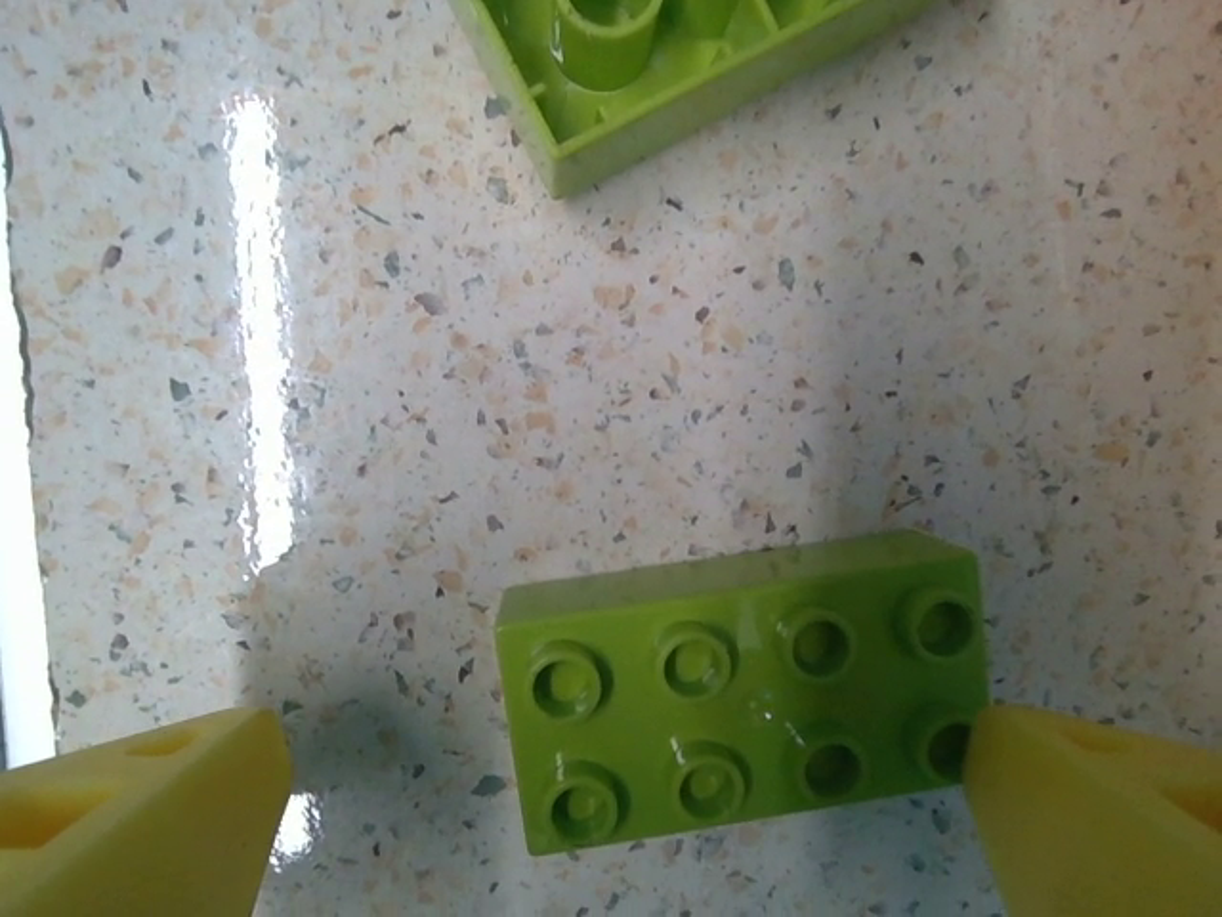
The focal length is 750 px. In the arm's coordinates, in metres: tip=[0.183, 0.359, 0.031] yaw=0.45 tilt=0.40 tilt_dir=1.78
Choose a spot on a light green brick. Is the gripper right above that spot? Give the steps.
Light green brick: pixel (745, 717)
Spot straight below the gripper: (622, 732)
Error right in the picture ≈ 0.017 m
Error up in the picture ≈ 0.002 m
Picture right, in the arm's axes = (cos(yaw), sin(yaw)) = (cos(0.45), sin(0.45)) = (0.900, 0.435)
Picture up, in the arm's axes = (-sin(yaw), cos(yaw)) = (-0.435, 0.900)
Move = error right × picture right + error up × picture up = 0.017 × (0.900, 0.435) + 0.002 × (-0.435, 0.900) = (0.014, 0.009) m
Goal = tip + move = (0.183, 0.359) + (0.014, 0.009) = (0.197, 0.368) m
Distance to move = √(0.014² + 0.009²) = 0.017 m
Lined up (within 0.02 m)? 0.017 < 0.02, so yes
